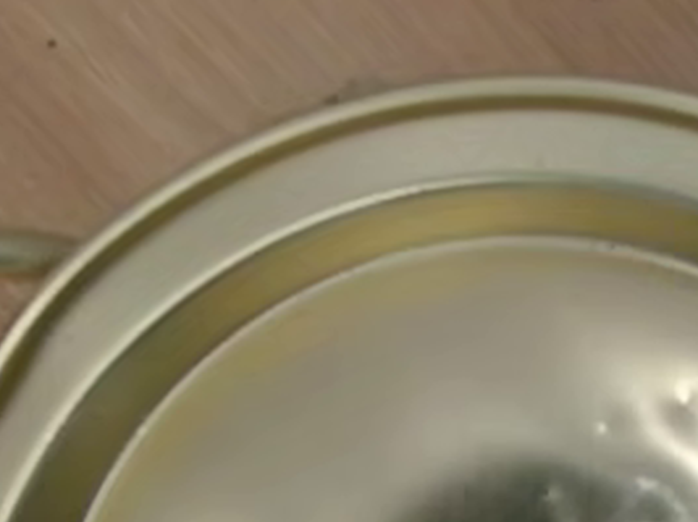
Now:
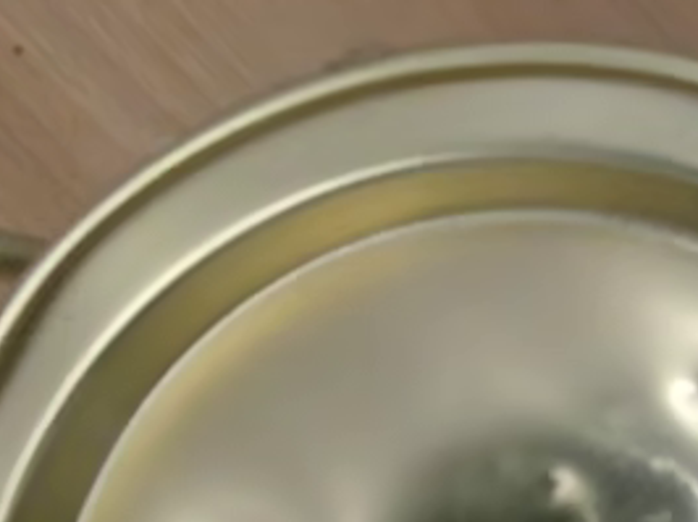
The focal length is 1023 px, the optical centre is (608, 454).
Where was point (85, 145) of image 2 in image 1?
[116, 140]
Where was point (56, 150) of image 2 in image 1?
[87, 145]
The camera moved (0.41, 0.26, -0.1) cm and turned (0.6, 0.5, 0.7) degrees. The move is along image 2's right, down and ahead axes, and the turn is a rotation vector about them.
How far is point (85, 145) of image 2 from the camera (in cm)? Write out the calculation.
In image 1: (116, 140)
Lens distortion: small
Corrected for the turn = (116, 140) rotated by (-0.6, -0.5, -0.7) degrees = (103, 156)
Parallax in x = 103 - 85 = 18 px
Pixels from centre = 103 - 608 = -505 px
Depth = (focal length * move right - pixels from centre * move ahead) / parallax = (1023 * 0.41 - (-505) * (-0.1)) / 18 = (419.43 - 50.5) / 18 = 368.93 / 18 = 20.5 cm
